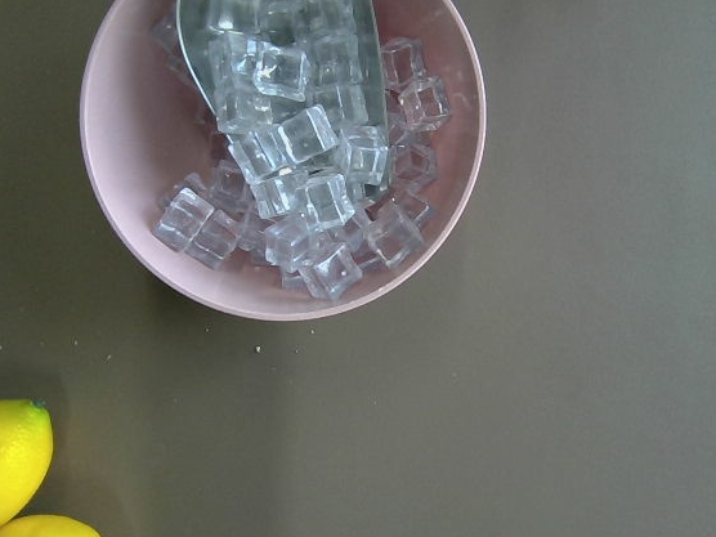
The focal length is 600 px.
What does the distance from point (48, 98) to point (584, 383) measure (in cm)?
39.9

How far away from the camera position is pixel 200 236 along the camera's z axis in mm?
330

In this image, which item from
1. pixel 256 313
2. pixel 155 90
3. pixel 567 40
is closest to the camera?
pixel 256 313

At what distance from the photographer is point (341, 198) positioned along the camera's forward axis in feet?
0.99

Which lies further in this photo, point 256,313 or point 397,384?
point 397,384

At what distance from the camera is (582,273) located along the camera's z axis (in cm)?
38.5

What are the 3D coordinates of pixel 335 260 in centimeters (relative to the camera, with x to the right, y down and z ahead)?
(-1.2, -0.4, 31.2)

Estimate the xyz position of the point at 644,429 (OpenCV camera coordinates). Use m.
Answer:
(0.187, 0.105, 0.386)

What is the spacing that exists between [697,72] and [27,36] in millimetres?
439

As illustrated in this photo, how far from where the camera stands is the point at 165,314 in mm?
397

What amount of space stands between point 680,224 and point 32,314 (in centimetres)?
42.9

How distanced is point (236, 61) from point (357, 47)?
0.06m

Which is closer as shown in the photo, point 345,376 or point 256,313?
point 256,313

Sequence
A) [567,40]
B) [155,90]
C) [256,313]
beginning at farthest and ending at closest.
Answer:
[567,40] > [155,90] > [256,313]

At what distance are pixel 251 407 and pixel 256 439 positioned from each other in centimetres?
2.2

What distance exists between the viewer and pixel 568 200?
0.38m

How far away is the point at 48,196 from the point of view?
0.40 meters

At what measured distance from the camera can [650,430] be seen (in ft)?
1.27

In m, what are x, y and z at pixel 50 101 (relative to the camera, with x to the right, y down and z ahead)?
(-0.203, -0.111, 0.396)

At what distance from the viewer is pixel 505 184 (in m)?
0.38

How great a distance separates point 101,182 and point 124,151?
0.095 feet

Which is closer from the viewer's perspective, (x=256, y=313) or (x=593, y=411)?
(x=256, y=313)

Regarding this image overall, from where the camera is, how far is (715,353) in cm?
38.3
